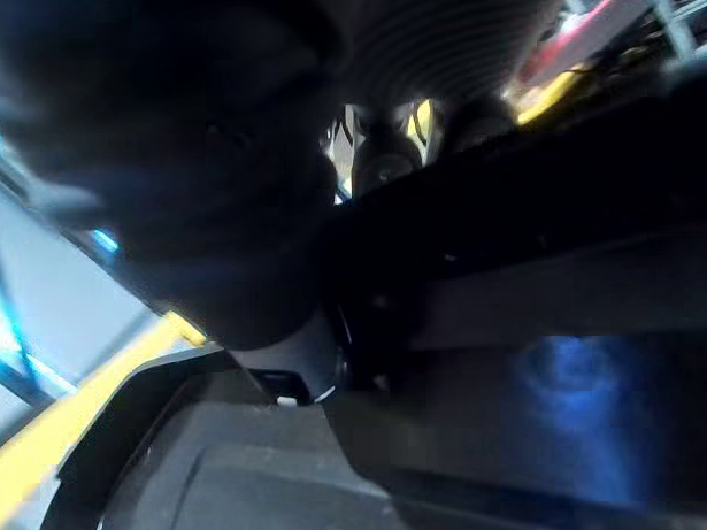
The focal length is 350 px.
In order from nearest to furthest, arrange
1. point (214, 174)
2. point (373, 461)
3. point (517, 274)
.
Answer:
point (214, 174) < point (517, 274) < point (373, 461)

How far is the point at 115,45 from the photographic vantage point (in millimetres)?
38

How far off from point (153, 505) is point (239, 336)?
120 mm

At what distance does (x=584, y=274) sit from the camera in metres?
0.070

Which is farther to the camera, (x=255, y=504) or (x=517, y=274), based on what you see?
(x=255, y=504)

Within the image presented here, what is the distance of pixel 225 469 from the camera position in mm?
125

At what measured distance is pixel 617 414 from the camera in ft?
0.233

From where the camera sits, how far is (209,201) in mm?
54

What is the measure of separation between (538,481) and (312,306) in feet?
0.203

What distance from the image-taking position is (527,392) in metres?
0.081

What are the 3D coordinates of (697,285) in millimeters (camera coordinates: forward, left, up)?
(63, -62, -4)

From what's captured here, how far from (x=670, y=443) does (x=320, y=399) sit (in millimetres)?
80

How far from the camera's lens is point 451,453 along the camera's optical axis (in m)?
0.085

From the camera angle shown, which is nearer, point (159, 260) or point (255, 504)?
point (159, 260)

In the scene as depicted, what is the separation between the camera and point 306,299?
7.9 cm

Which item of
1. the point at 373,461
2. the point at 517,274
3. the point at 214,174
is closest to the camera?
the point at 214,174

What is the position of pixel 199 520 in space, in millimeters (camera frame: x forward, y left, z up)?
(121, 56, -93)

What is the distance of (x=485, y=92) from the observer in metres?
0.086

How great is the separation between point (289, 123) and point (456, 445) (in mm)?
82

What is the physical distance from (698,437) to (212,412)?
151 millimetres

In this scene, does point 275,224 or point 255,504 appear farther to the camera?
point 255,504

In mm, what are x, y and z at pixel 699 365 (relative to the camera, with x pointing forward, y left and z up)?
(67, -66, -19)
